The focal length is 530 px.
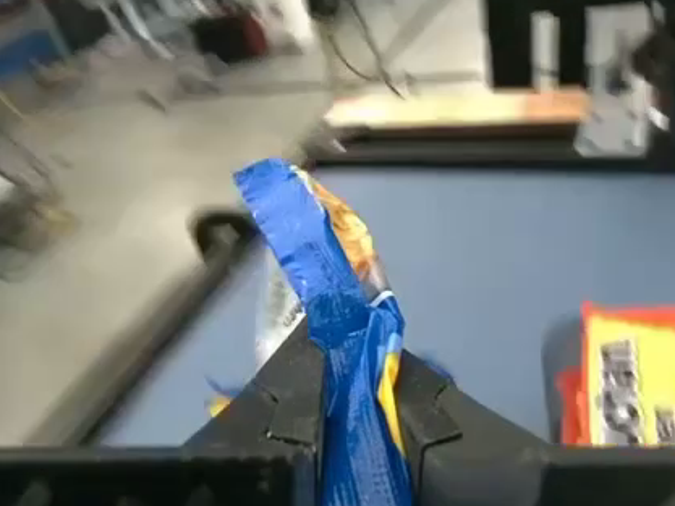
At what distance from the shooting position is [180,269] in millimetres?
2038

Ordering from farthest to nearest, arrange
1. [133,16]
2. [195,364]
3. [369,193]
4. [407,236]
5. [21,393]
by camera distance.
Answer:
[133,16], [21,393], [369,193], [407,236], [195,364]

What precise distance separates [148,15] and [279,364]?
12.304 ft

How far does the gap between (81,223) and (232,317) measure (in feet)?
7.910

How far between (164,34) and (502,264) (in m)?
3.516

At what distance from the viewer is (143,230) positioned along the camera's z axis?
7.703 feet

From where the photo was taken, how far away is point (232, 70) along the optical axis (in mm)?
3868

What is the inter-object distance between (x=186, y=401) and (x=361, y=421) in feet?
1.143

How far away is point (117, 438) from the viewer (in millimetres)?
379

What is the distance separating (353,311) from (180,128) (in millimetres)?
3377

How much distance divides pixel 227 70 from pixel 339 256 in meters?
4.131

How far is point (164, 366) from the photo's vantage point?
1.401 ft

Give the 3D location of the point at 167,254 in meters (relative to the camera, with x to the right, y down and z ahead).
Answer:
(-0.716, 0.007, 2.146)

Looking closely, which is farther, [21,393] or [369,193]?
[21,393]

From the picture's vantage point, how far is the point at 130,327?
182.7cm

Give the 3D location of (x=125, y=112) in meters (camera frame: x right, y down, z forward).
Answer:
(-1.571, -1.043, 3.731)

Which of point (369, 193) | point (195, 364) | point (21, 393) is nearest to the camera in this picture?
point (195, 364)

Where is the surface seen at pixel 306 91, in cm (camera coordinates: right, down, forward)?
(-19.3, -98.9, 319.2)

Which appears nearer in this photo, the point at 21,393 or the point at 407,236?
the point at 407,236

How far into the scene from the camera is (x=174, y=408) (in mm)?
391

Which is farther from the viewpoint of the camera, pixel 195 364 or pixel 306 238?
pixel 195 364

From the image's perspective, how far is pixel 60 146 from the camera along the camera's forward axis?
351.5 centimetres

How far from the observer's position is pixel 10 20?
13.179ft
